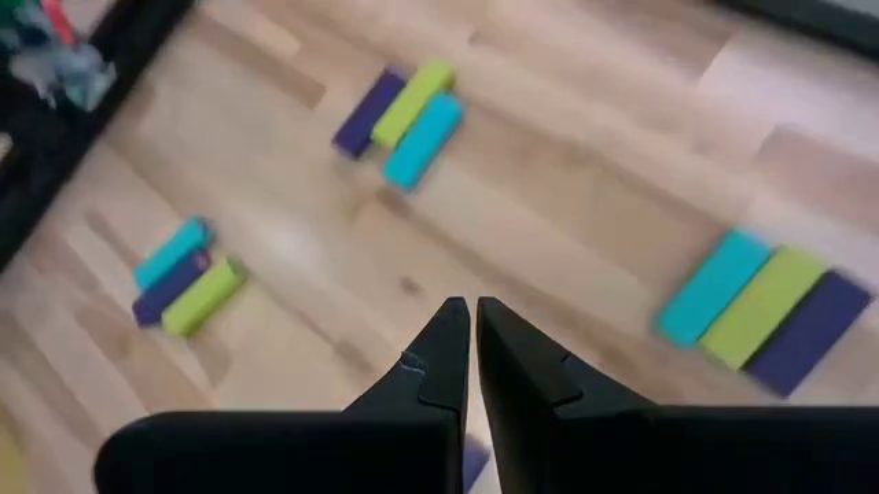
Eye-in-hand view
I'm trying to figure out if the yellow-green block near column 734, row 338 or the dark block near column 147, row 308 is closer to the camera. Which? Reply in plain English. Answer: Looking at the yellow-green block near column 734, row 338 and the dark block near column 147, row 308, what sits nearer the lens is the yellow-green block.
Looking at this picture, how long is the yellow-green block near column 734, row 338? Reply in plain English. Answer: A ruler laid along the yellow-green block near column 734, row 338 would read about 77 mm.
